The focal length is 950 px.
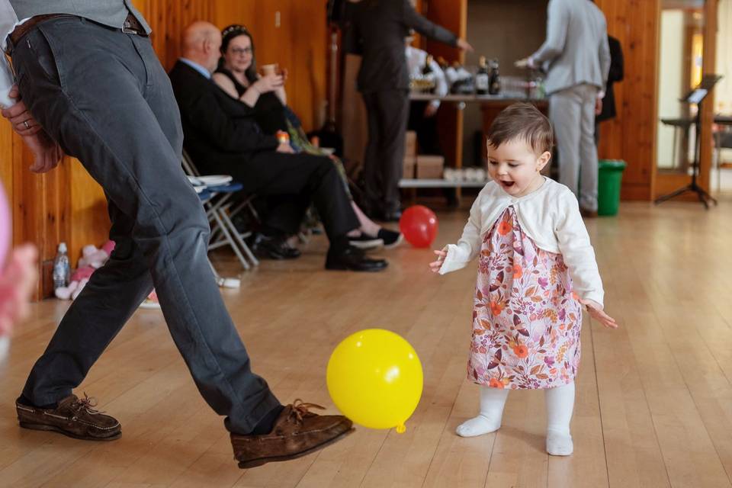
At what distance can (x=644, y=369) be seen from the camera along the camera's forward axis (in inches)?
119

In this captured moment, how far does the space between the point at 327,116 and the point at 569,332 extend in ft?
23.6

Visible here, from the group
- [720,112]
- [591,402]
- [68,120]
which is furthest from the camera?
[720,112]

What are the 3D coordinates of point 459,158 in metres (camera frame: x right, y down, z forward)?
(0.90, -0.82, 9.20)

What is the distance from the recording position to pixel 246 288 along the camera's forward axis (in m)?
4.49

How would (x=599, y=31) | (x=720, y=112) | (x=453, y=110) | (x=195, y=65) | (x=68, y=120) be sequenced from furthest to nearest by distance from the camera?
(x=720, y=112) > (x=453, y=110) > (x=599, y=31) > (x=195, y=65) > (x=68, y=120)

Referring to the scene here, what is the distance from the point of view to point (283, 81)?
17.7 feet

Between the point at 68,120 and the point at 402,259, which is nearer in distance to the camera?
the point at 68,120

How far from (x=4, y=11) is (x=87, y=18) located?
18cm

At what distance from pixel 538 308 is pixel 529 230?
0.61 feet

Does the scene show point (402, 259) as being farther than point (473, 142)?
No

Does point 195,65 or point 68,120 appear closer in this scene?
point 68,120

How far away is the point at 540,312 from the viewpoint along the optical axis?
2242 mm

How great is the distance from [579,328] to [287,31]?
19.6 feet

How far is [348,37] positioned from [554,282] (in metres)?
5.76

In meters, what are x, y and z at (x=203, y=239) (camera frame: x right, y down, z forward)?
(-0.32, -0.01, 1.90)

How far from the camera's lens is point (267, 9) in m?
7.11

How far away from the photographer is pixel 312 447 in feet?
6.18

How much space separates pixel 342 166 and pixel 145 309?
3.25 meters

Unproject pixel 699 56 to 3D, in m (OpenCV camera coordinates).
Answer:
(3.27, -1.84, 9.34)

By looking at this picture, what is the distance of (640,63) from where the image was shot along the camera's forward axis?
9375 mm

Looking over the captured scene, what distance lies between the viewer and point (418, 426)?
8.00ft

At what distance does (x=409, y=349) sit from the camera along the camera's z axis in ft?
6.91
